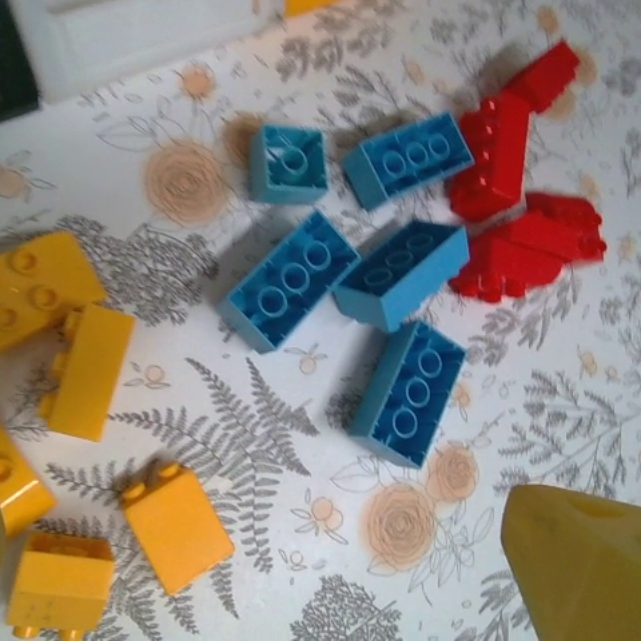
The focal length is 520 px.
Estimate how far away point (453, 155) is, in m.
0.28
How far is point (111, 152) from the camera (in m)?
0.24
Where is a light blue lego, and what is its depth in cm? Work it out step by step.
Position in the image: (425, 254)
Edges: (354, 318), (452, 227)
Size in the image = sqrt((452 - 354)^2 + (318 - 227)^2) = 134 px
Physical size: about 6.6 cm
Depth = focal length * physical size / size in the image = 520 * 6.6 / 134 = 25.6 cm
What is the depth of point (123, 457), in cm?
21.8
